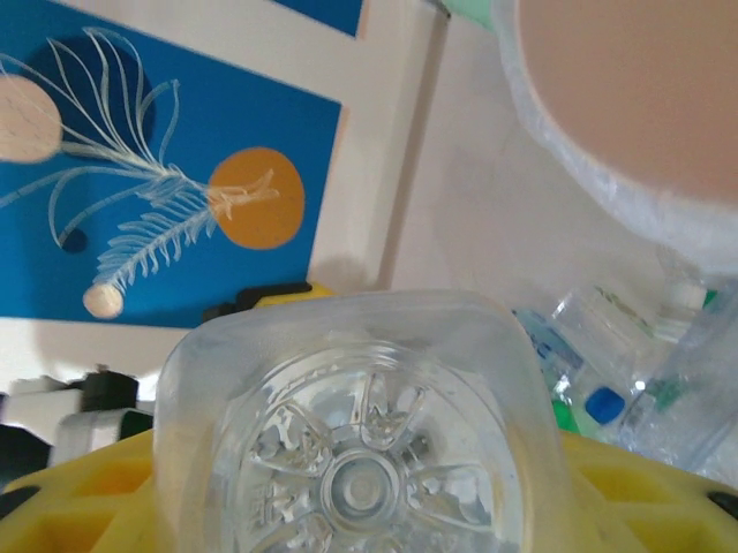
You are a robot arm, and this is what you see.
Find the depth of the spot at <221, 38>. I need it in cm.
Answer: 65.6
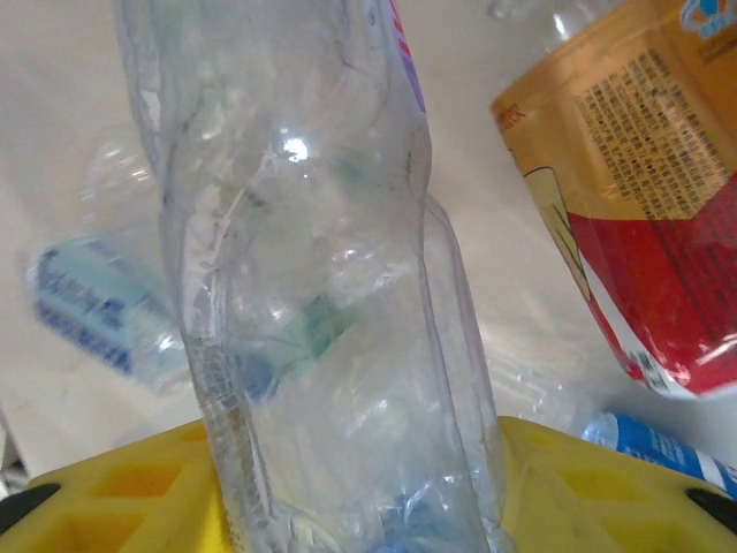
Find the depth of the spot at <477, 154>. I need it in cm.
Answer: 17.0
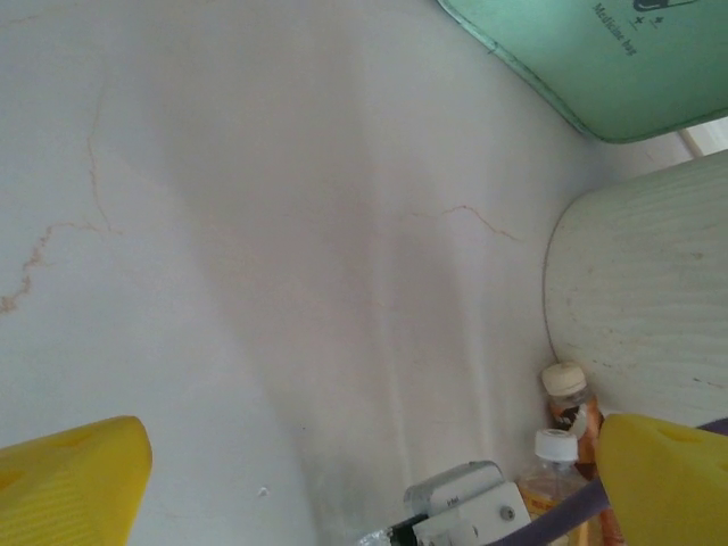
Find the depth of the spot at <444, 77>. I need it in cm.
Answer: 35.3
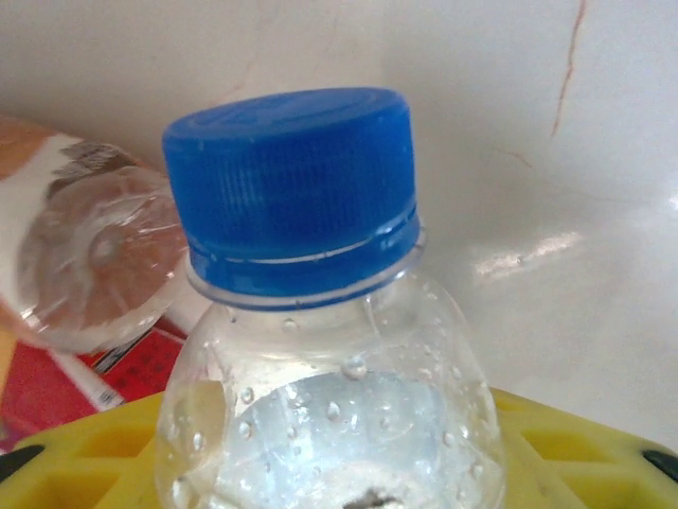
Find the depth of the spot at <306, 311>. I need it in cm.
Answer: 6.8
